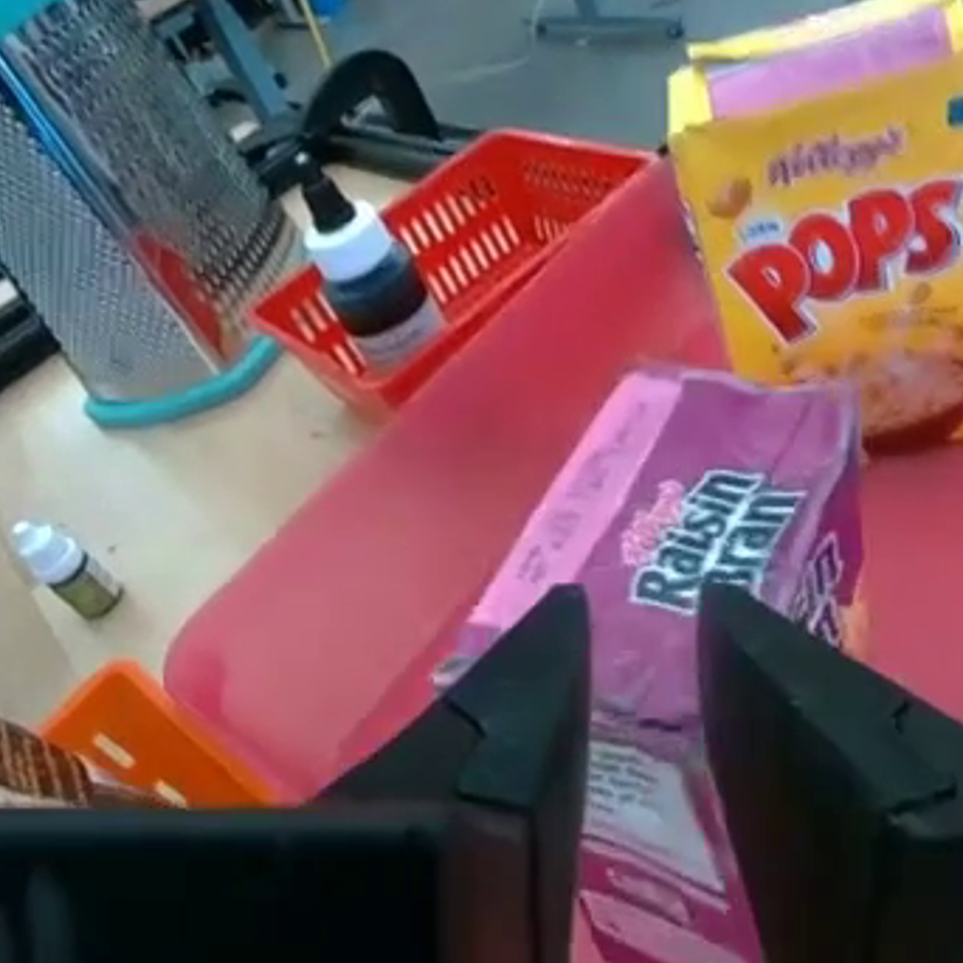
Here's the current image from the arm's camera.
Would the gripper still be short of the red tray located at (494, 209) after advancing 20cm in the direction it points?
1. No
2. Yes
2
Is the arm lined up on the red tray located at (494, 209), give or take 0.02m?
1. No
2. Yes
1
